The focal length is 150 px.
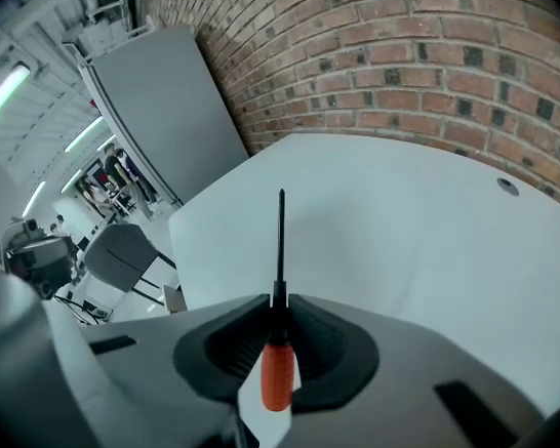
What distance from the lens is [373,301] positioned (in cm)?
14.5

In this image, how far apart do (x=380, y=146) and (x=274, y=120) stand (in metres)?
0.500

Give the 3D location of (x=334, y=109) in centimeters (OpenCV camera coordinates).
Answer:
(17.8, -36.9, 41.2)

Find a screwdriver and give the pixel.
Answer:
(278, 367)

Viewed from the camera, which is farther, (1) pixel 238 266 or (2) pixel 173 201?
(2) pixel 173 201

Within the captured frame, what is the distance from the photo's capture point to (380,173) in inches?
10.85

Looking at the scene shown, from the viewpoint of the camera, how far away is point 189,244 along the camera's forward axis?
324 millimetres

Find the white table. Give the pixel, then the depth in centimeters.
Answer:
(409,228), 18.2 centimeters

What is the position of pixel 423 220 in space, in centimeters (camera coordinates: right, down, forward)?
(20.9, -0.3, 17.9)

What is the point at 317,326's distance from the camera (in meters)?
0.074

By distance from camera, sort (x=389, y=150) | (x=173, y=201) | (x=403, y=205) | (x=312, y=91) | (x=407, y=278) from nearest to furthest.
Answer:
1. (x=407, y=278)
2. (x=403, y=205)
3. (x=389, y=150)
4. (x=312, y=91)
5. (x=173, y=201)

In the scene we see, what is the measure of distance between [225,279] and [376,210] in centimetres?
26.3

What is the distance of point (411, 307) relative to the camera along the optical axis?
4.89 inches

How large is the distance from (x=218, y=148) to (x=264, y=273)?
820 mm

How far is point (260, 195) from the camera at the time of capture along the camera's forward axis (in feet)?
1.183

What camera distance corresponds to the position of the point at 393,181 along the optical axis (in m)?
0.249

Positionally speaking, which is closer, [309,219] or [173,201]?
[309,219]

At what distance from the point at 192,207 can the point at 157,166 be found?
0.423 m

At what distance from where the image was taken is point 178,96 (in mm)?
533
